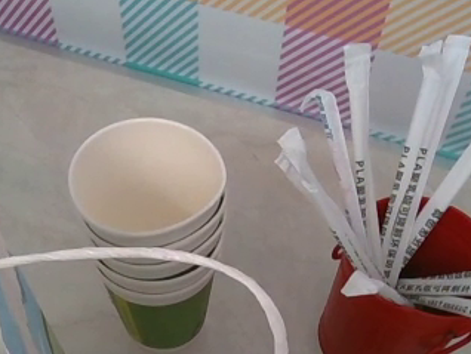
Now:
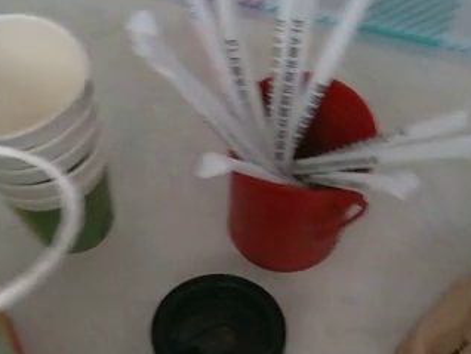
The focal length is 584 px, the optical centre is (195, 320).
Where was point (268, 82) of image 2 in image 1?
[387, 202]
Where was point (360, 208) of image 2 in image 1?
[469, 334]
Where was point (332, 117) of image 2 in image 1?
[443, 242]
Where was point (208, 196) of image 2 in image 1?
[296, 303]
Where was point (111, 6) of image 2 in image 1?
[210, 115]
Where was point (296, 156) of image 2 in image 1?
[402, 275]
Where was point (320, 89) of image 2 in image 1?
[437, 214]
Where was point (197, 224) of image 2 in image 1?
[287, 331]
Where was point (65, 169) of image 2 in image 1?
[187, 269]
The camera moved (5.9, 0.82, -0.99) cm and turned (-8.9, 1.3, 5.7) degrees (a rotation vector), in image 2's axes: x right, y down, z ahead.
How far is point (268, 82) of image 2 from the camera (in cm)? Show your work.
In image 1: (387, 202)
Lens distortion: small
Corrected for the turn = (387, 202) rotated by (8.9, -1.3, -5.7) degrees = (363, 86)
Parallax in x = 363 − 268 = 95 px
Pixels from centre = 363 − 195 = 168 px
Depth = (focal length × move right − pixels from centre × move ahead) ÷ parallax = (584 × 5.9 − 168 × (-0.99)) ÷ 95 = (3445.6 − (-166.32)) ÷ 95 = 3611.92 ÷ 95 = 38.0 cm
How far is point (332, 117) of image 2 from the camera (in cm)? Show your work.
In image 1: (443, 242)
Lens distortion: small
Corrected for the turn = (443, 242) rotated by (8.9, -1.3, -5.7) degrees = (423, 124)
Parallax in x = 423 − 332 = 91 px
Pixels from centre = 423 − 195 = 228 px
Depth = (focal length × move right − pixels from centre × move ahead) ÷ parallax = (584 × 5.9 − 228 × (-0.99)) ÷ 91 = (3445.6 − (-225.72)) ÷ 91 = 3671.32 ÷ 91 = 40.3 cm
